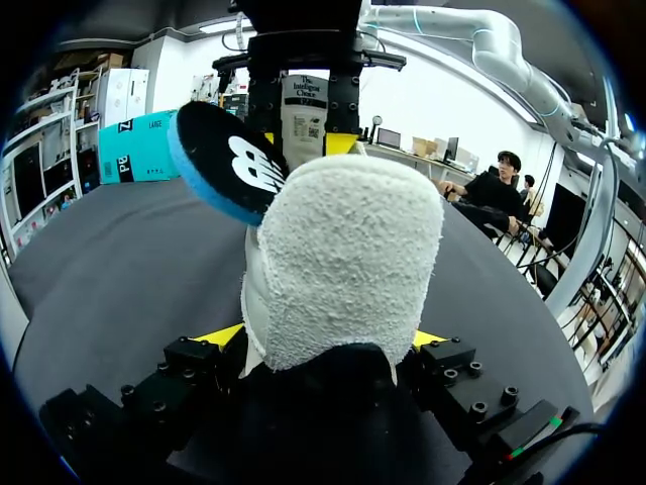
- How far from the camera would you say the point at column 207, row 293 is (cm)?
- Along the camera's viewing axis, the point at column 207, row 293 is 14.7 cm out.
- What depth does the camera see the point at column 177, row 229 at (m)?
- The point at column 177, row 229 sits 0.212 m from the camera.
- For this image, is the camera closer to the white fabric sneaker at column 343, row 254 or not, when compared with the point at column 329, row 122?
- Yes.
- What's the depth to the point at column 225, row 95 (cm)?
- From where the picture was taken, the point at column 225, row 95 is about 208.1 cm away.
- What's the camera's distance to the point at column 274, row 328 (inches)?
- From the viewpoint of this photo, the point at column 274, row 328 is 2.6 in away.
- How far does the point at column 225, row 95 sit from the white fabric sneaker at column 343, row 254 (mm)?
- The white fabric sneaker at column 343, row 254 and the point at column 225, row 95 sit about 3121 mm from each other.
